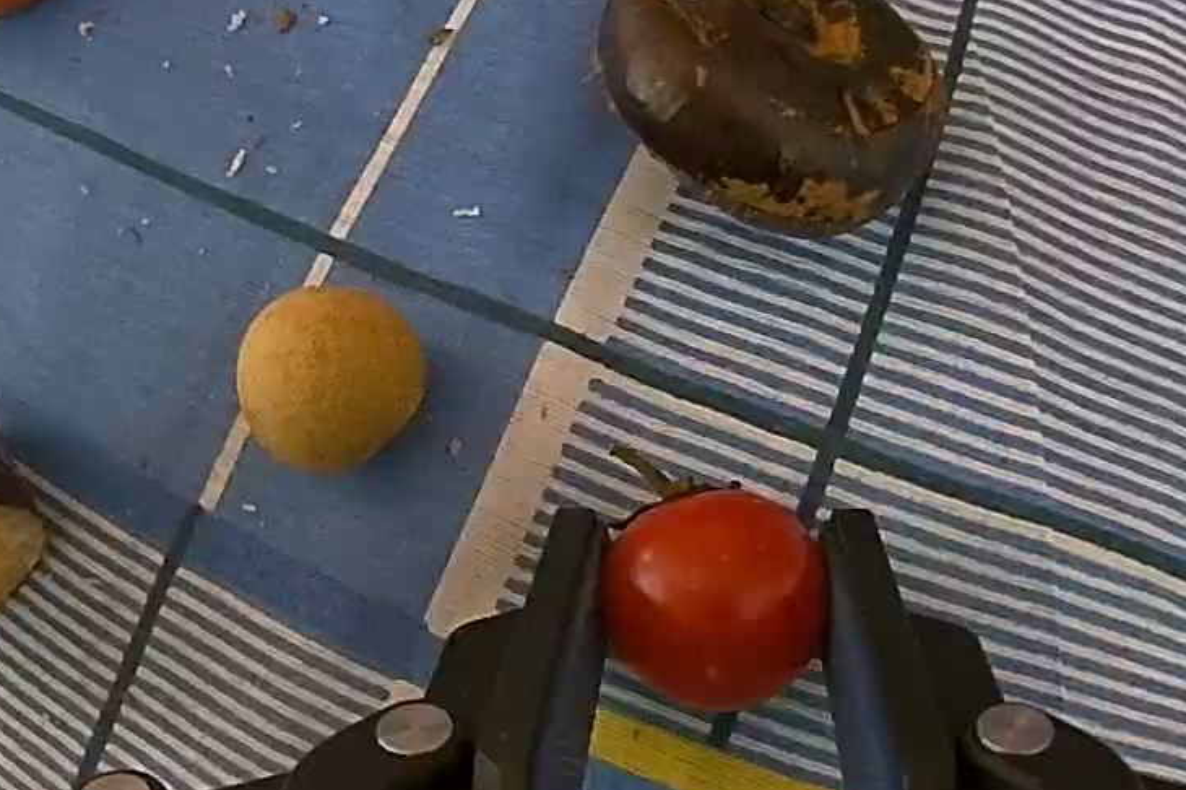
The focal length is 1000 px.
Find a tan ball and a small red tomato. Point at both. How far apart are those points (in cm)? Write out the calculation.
Tan ball: pixel (330, 377), depth ≈ 11.3 cm
Small red tomato: pixel (717, 602), depth ≈ 10.3 cm
Gap in the image plane ≈ 5.1 cm
Depth gap = 11.3 - 10.3 = 1.0 cm
Straight-line distance = √(gap in the image plane² + depth gap²) = √(5.1² + 1.0²) = 5.2 cm
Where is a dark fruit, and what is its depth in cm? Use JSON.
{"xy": [774, 77], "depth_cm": 11.8}
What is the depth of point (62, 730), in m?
0.109
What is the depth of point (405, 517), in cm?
12.5
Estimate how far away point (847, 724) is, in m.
0.090
